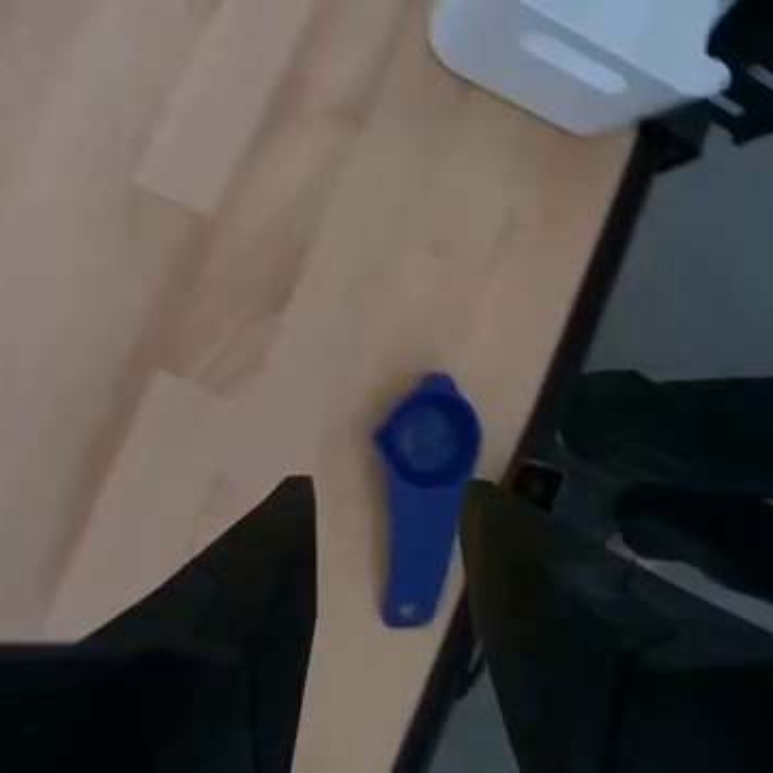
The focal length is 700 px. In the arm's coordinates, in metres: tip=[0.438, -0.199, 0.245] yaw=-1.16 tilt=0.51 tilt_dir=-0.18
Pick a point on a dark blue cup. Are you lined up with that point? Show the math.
Dark blue cup: pixel (417, 484)
Going straight down, the gripper lands at: (209, 465)
Offset right in the picture ≈ 0.103 m
Offset up in the picture ≈ -0.010 m
Picture right, in the arm's axes = (cos(yaw), sin(yaw)) = (cos(-1.16), sin(-1.16)) = (0.399, -0.917)
Picture up, in the arm's axes = (-sin(yaw), cos(yaw)) = (0.917, 0.399)
Move = offset right × picture right + offset up × picture up = 0.103 × (0.399, -0.917) + (-0.010) × (0.917, 0.399) = (0.032, -0.098) m
New position = tip + move = (0.438, -0.199) + (0.032, -0.098) = (0.470, -0.297) m
Length of the move = √(0.032² + (-0.098)²) = 0.103 m
Lined up (within 0.02 m)? 0.103 ≥ 0.02, so no
